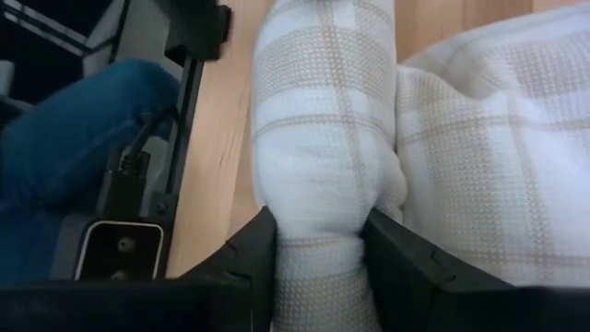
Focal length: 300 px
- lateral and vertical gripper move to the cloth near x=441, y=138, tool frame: right 4.0 cm, up 2.8 cm
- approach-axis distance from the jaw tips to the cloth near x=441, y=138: 0.6 cm
